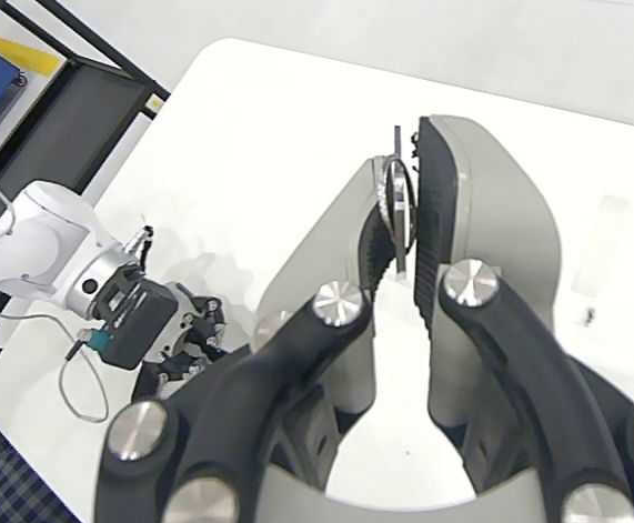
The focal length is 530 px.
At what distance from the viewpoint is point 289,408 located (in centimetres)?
8.0

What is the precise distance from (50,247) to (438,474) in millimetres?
414

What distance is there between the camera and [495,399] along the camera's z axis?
0.082 metres

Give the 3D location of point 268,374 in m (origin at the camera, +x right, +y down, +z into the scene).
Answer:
(-0.007, 0.016, 0.081)

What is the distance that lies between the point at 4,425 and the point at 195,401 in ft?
2.518

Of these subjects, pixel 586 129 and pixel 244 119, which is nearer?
pixel 586 129

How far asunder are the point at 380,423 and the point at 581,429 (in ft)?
1.549

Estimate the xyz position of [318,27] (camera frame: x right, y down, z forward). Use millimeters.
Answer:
(-20, -740, 1620)

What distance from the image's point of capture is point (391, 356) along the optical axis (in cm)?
53.3

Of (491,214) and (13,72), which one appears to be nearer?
(491,214)

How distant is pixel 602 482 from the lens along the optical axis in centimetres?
6.2

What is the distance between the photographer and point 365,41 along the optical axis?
150.5 centimetres

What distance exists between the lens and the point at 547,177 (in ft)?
1.571

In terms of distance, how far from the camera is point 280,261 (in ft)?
2.062

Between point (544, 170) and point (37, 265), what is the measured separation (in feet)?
1.609

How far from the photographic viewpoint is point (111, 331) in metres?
0.488

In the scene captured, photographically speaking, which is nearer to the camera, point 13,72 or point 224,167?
point 224,167
